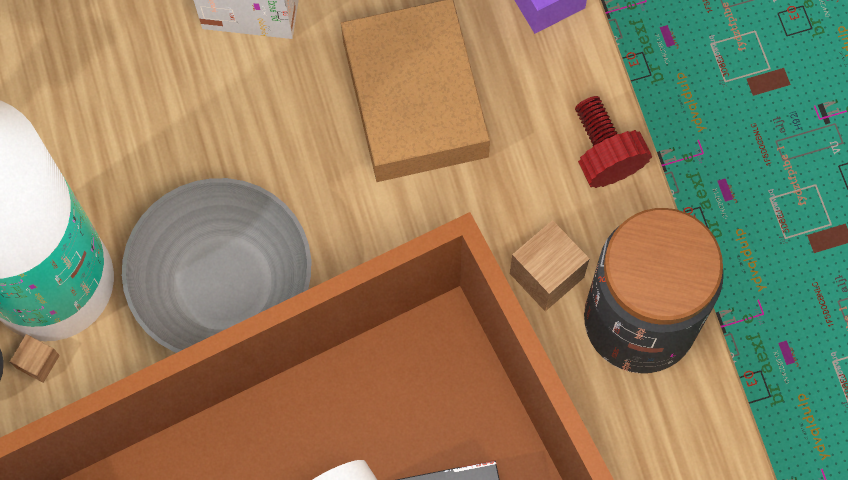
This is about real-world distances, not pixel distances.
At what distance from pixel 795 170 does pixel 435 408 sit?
0.892 meters

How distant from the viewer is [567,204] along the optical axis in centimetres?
126.3

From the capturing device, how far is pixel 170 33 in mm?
1304

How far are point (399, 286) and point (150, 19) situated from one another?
11.70 inches

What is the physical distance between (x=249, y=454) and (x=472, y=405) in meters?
0.154

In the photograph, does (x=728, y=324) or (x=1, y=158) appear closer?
(x=1, y=158)

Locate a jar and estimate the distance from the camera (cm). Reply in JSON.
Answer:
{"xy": [653, 290], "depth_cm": 110.1}

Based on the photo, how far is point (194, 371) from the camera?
1122 millimetres

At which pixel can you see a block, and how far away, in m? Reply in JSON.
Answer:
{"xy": [548, 265], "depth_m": 1.202}

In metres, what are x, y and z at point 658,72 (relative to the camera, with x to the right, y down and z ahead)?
(0.264, -0.188, 2.026)

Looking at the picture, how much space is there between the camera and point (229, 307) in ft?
4.063

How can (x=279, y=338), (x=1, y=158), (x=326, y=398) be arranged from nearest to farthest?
(x=1, y=158) < (x=279, y=338) < (x=326, y=398)

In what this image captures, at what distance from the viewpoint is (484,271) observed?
1124mm

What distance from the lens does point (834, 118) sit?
2.008 m

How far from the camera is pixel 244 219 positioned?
1.247 meters

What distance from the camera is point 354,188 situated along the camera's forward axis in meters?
1.268

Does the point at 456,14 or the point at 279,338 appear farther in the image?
the point at 456,14

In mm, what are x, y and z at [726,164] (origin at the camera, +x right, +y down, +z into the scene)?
(335, -84, 1993)

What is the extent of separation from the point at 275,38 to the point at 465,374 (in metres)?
0.284
